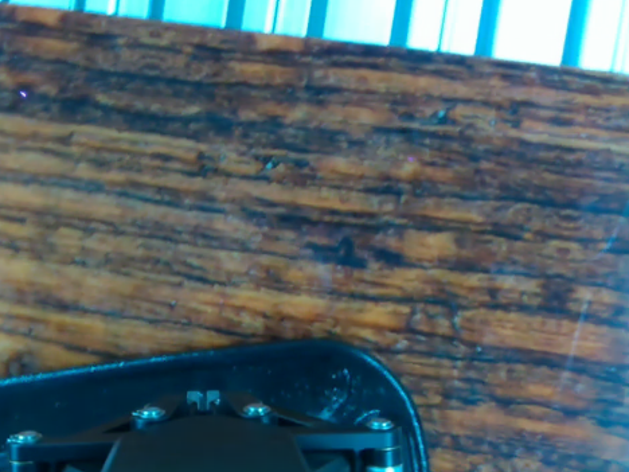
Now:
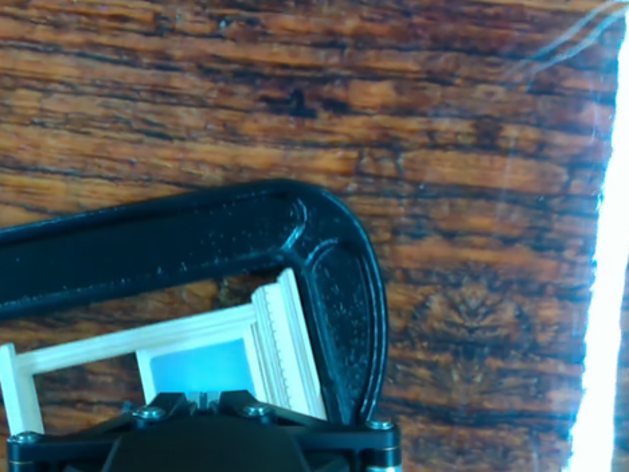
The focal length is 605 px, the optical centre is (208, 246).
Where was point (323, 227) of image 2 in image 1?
[366, 397]
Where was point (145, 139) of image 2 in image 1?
[185, 282]
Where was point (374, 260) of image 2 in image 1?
[418, 434]
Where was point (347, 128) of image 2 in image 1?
[399, 281]
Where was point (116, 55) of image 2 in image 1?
[158, 195]
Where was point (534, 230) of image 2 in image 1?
[601, 403]
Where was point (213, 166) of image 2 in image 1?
[253, 313]
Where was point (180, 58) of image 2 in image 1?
[223, 200]
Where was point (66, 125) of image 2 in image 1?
[107, 265]
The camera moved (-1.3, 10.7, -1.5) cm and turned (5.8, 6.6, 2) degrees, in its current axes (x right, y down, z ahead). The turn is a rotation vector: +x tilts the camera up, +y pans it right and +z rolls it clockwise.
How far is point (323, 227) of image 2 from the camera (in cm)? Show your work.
In image 1: (366, 397)
Lens distortion: small
With the camera's turn undone = (366, 397) rotated by (-5.8, -6.6, -2) degrees = (303, 455)
Disparity in y = 455 − 227 = 228 px
Pixels from centre = 455 − 246 = 209 px
Depth = (focal length × move down − pixels from centre × move ahead) / disparity = (605 × 10.7 − 209 × (-1.5)) / 228 = (6473.5 − (-313.5)) / 228 = 6787 / 228 = 29.8 cm
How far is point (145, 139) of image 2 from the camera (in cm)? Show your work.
In image 1: (185, 282)
Lens distortion: small
With the camera's turn undone = (185, 282) rotated by (-5.8, -6.6, -2) degrees = (116, 347)
Disparity in y = 347 − 139 = 208 px
Pixels from centre = 347 − 246 = 101 px
Depth = (focal length × move down − pixels from centre × move ahead) / disparity = (605 × 10.7 − 101 × (-1.5)) / 208 = (6473.5 − (-151.5)) / 208 = 6625 / 208 = 31.9 cm
